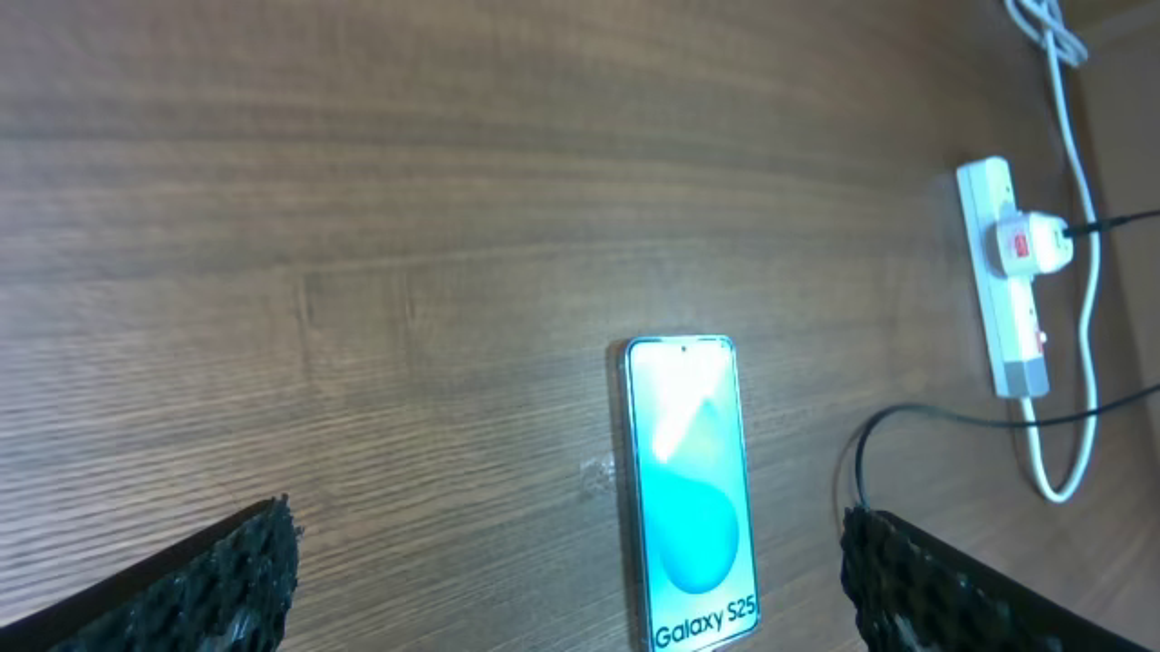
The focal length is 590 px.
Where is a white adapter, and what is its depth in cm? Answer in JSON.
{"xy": [1021, 247], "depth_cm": 45.4}
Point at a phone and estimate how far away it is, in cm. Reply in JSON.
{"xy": [695, 527], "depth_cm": 27.4}
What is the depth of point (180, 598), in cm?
6.8
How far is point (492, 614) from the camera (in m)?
0.224
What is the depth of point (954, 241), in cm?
48.1
